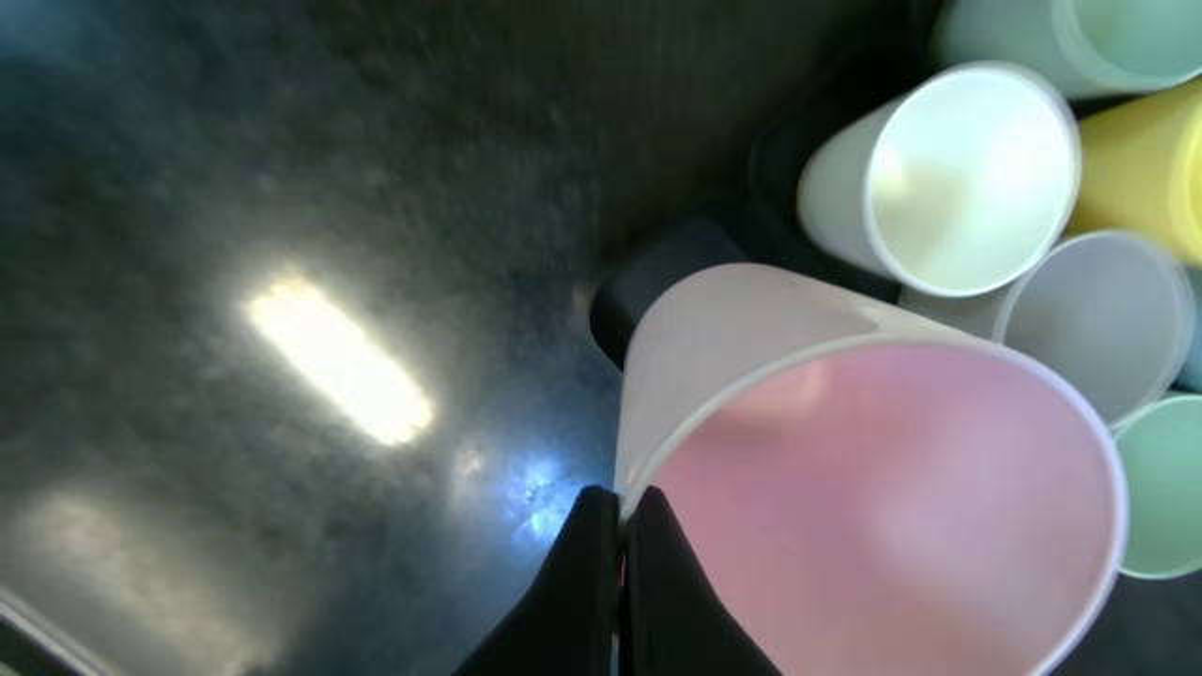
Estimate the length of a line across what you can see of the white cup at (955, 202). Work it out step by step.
Physical size ≈ 7.7 cm
Endpoints: (897, 100), (1002, 284)
Size in pixels = sqrt((1002 - 897)^2 + (284 - 100)^2) = 212 px
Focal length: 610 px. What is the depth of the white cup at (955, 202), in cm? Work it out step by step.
Depth = focal length * physical size / size in pixels = 610 * 7.7 / 212 = 22.2 cm
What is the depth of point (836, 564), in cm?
13.4
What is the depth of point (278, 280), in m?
0.278
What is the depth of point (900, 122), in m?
0.218
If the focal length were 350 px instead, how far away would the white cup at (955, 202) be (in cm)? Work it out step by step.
Depth = focal length * physical size / size in pixels = 350 * 7.7 / 212 = 12.7 cm
